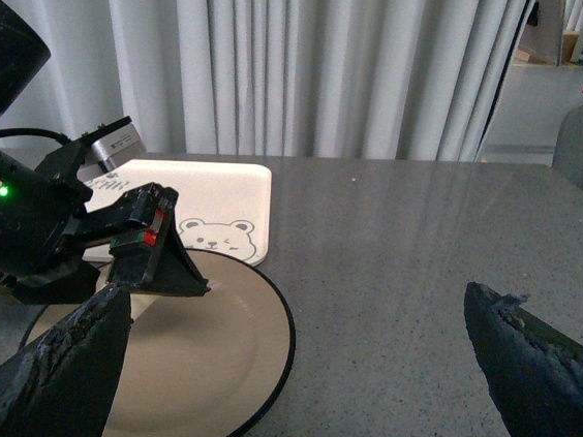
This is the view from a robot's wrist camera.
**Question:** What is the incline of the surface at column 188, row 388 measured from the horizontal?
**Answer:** 2°

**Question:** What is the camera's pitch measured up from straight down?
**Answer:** 58°

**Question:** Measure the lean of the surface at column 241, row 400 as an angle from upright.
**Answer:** 65°

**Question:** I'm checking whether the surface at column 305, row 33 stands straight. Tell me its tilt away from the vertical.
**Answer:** 2°

